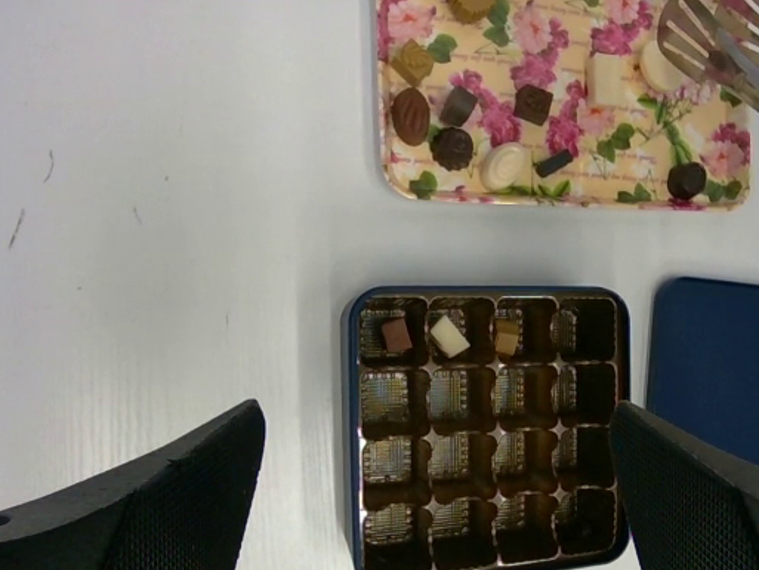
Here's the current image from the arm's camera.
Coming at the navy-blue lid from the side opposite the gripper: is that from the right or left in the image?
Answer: right
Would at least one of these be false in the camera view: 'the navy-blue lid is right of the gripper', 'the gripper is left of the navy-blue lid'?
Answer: no
